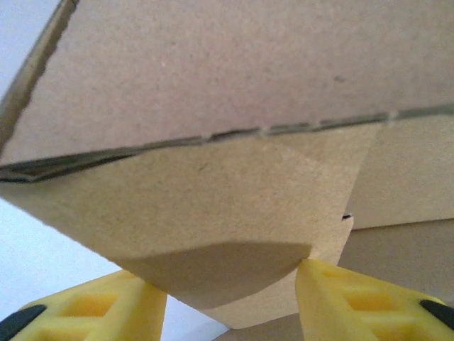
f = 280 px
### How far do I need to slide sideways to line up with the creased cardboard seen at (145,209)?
Best guess: 18 mm left.

